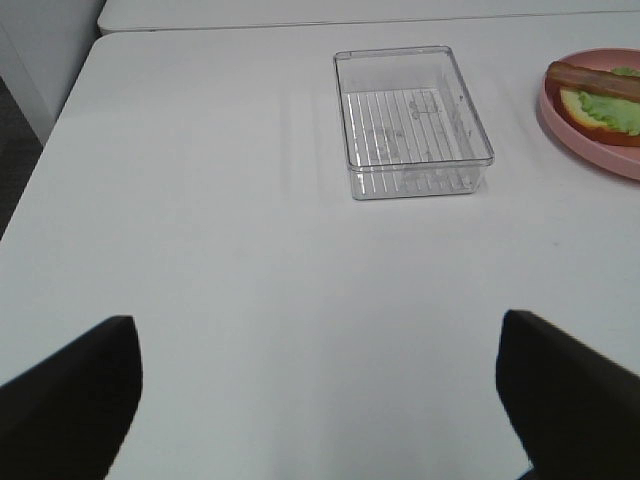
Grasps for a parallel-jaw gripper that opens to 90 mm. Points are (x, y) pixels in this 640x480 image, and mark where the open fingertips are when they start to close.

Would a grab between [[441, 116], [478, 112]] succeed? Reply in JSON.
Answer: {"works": true}

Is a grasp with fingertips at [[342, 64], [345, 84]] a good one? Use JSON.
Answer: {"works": false, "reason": "off_balance"}

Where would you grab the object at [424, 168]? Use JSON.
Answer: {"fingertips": [[428, 95], [476, 96]]}

